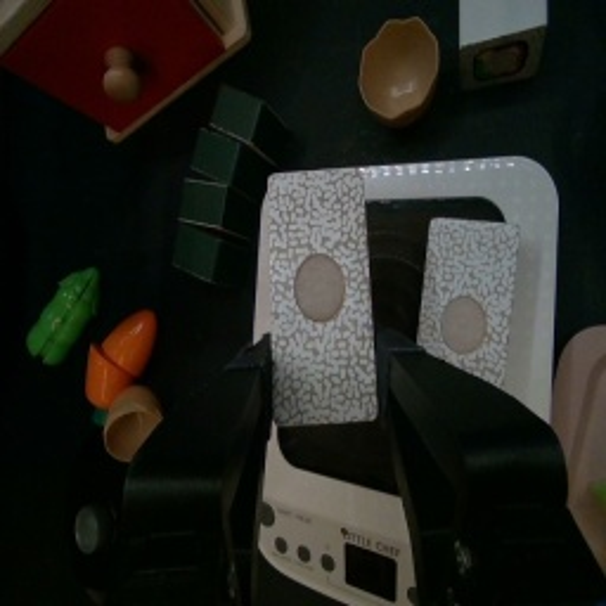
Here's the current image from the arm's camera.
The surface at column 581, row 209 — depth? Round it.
0.20 m.

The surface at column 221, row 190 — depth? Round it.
0.25 m.

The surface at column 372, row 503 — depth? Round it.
0.21 m.

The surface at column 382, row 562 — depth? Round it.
0.21 m.

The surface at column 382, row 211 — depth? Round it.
0.21 m.

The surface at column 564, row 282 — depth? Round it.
0.20 m.

